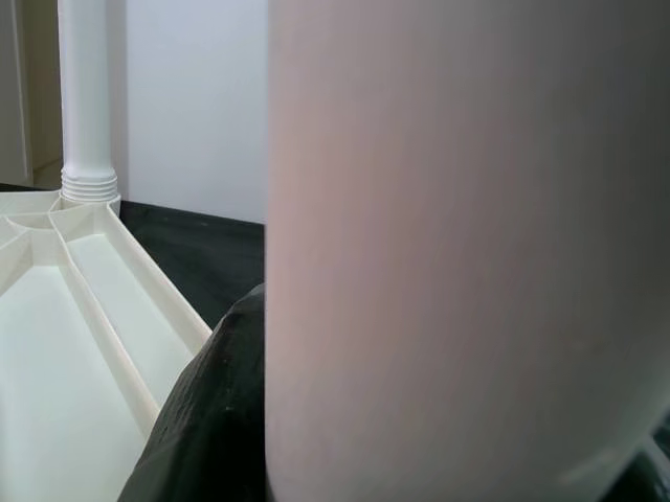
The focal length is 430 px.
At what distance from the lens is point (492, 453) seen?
0.061 m

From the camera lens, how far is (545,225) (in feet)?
0.167

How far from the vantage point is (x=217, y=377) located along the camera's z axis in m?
0.063

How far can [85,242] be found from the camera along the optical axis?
373 millimetres

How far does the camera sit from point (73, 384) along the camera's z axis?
229mm

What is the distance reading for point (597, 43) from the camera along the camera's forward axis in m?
0.046

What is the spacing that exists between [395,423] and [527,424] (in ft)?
0.061

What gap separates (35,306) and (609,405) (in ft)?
1.087

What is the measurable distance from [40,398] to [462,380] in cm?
24.0

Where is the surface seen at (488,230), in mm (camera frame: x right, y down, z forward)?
(18, -2, 51)

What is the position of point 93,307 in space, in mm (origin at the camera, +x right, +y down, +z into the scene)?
(-167, 43, 291)

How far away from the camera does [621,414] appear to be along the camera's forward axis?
0.200 ft

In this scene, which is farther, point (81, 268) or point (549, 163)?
point (81, 268)

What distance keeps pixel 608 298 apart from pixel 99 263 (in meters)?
0.372

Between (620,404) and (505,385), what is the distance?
0.73 inches

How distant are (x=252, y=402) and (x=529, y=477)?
0.043 meters

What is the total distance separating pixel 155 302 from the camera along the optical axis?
307mm

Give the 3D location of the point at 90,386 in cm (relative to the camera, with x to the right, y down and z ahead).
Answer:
(-13.4, 7.7, 23.0)

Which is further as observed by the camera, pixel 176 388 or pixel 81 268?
pixel 81 268

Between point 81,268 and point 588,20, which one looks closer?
point 588,20

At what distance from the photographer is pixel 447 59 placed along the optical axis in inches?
1.91
